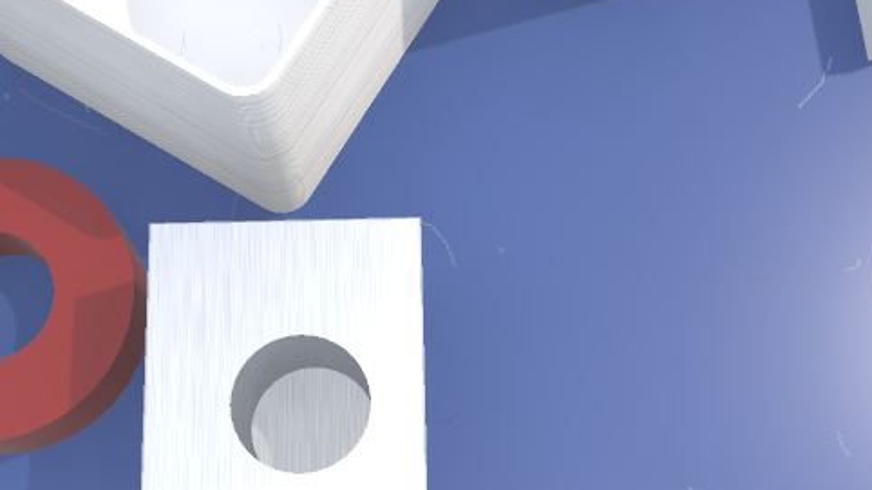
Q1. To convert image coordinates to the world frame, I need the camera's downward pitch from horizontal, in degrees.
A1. roughly 72°

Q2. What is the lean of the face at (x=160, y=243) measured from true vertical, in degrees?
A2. roughly 88°

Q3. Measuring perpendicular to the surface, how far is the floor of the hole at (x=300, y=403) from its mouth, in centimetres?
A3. roughly 3 centimeters

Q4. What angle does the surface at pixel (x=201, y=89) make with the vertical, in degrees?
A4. roughly 1°

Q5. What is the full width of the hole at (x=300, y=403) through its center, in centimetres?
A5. roughly 3 centimeters

